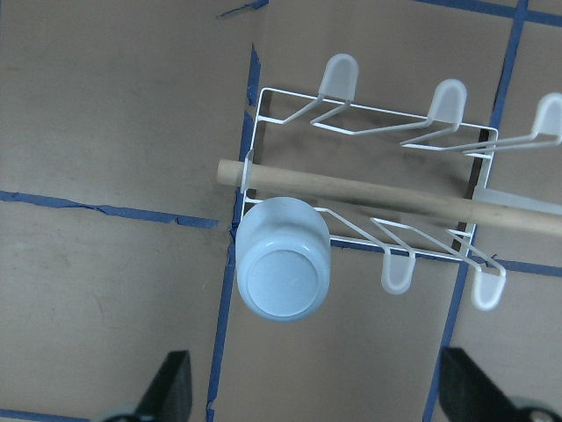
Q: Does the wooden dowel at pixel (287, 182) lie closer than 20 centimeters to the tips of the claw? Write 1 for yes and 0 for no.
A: 1
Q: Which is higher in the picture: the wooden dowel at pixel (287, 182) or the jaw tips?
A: the wooden dowel at pixel (287, 182)
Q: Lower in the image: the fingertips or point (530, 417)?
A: point (530, 417)
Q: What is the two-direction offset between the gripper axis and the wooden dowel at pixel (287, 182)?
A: 1.0 centimeters left and 6.8 centimeters up
